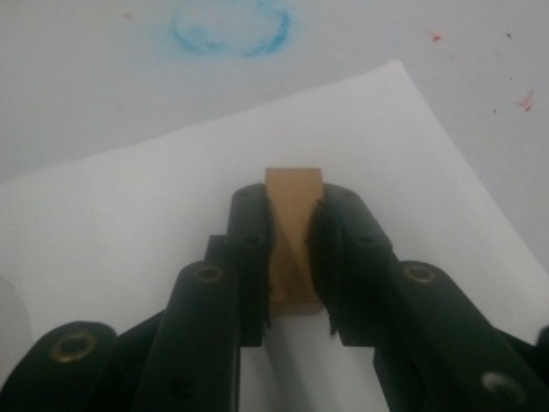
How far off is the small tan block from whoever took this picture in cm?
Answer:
Around 9.5 centimeters.
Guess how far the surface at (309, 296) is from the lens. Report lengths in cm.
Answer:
Around 8.9 centimeters.
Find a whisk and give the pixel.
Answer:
No whisk in view.
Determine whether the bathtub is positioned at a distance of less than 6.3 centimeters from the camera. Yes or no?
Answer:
No bathtub in this image.
